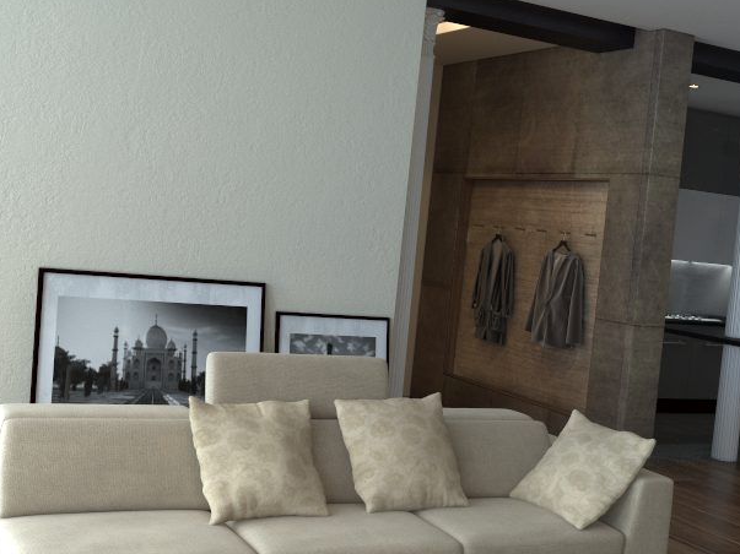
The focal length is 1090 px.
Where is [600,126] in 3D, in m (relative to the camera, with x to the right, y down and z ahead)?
(1.63, -1.06, 7.57)

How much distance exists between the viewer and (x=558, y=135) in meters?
8.01

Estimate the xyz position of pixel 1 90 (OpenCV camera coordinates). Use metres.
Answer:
(-1.77, -0.90, 5.30)

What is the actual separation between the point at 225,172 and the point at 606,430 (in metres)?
2.45

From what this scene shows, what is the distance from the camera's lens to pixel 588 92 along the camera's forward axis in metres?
7.72

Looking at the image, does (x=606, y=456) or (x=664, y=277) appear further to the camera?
(x=664, y=277)

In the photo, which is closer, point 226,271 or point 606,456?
point 606,456

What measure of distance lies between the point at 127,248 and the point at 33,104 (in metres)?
0.84

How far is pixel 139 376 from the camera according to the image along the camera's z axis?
561cm

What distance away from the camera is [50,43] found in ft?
17.6

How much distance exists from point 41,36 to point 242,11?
105cm

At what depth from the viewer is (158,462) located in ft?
13.5

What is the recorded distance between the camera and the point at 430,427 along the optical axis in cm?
451

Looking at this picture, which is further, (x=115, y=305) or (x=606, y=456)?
(x=115, y=305)

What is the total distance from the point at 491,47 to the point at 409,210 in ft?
7.48

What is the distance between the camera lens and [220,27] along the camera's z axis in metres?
5.74

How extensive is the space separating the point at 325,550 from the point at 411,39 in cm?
337

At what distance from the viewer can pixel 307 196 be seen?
19.8 feet

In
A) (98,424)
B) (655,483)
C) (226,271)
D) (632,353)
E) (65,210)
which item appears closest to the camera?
(98,424)

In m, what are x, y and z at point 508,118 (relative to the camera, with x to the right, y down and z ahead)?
(1.11, -1.27, 8.64)

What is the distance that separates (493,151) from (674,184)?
197 cm

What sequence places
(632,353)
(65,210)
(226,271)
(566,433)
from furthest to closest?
1. (632,353)
2. (226,271)
3. (65,210)
4. (566,433)

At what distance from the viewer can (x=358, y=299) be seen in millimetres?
6232
